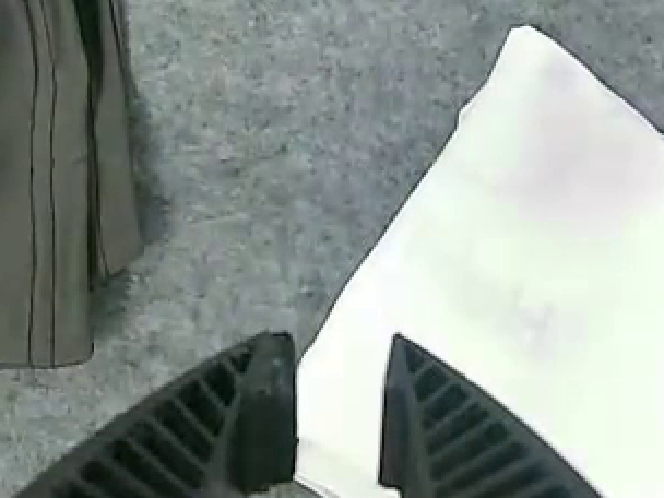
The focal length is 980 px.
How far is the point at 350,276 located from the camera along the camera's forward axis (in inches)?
13.34

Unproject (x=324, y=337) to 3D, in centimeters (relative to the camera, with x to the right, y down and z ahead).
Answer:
(-0.2, 2.8, 31.7)

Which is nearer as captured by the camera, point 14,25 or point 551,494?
point 551,494

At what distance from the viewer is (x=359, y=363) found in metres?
0.317

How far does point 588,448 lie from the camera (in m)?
0.327

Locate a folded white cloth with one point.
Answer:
(584,271)

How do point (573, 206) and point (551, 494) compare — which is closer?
point (551, 494)

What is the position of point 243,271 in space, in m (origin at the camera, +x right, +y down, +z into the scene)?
(-0.030, 0.008, 0.335)

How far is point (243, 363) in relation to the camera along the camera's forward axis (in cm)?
13.4

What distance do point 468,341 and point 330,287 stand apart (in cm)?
5.0

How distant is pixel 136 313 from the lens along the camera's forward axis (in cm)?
32.9

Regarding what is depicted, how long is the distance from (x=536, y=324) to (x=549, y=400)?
0.026 metres

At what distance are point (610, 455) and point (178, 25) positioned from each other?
208 millimetres

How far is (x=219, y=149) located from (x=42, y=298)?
77mm

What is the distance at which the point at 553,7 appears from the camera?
0.364m

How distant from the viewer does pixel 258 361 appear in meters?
0.133

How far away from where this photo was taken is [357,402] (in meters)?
0.316
